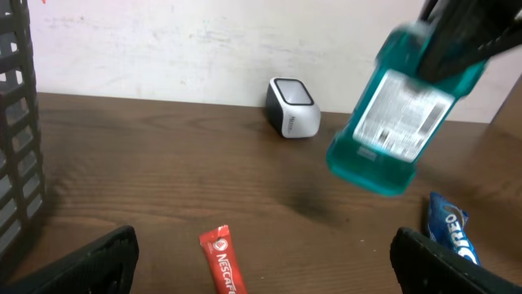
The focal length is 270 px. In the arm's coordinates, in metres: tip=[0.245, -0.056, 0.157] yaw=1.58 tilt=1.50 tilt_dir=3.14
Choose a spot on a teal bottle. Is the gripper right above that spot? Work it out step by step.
Teal bottle: pixel (404, 104)
Going straight down, the gripper lands: below the picture
Gap right in the picture ≈ 0.105 m
Gap up in the picture ≈ 0.124 m
Picture right, in the arm's axes = (cos(yaw), sin(yaw)) = (cos(1.58), sin(1.58)) = (-0.009, 1.000)
Picture up, in the arm's axes = (-sin(yaw), cos(yaw)) = (-1.000, -0.009)
Move = gap right × picture right + gap up × picture up = 0.105 × (-0.009, 1.000) + 0.124 × (-1.000, -0.009) = (-0.125, 0.104) m
Target = tip + move = (0.245, -0.056) + (-0.125, 0.104) = (0.120, 0.048) m
Distance to move = √((-0.125)² + 0.104²) = 0.163 m
Lined up (within 0.02 m)? 0.163 ≥ 0.02, so no
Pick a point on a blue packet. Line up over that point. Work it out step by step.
Blue packet: pixel (449, 217)
Going straight down, the gripper lands: below the picture
Gap right in the picture ≈ 0.263 m
Gap up in the picture ≈ 0.177 m
Picture right, in the arm's axes = (cos(yaw), sin(yaw)) = (cos(1.58), sin(1.58)) = (-0.009, 1.000)
Picture up, in the arm's axes = (-sin(yaw), cos(yaw)) = (-1.000, -0.009)
Move = gap right × picture right + gap up × picture up = 0.263 × (-0.009, 1.000) + 0.177 × (-1.000, -0.009) = (-0.179, 0.261) m
Target = tip + move = (0.245, -0.056) + (-0.179, 0.261) = (0.066, 0.205) m
Distance to move = √((-0.179)² + 0.261²) = 0.316 m
Lined up to begin with (within 0.02 m)? 0.316 ≥ 0.02, so no
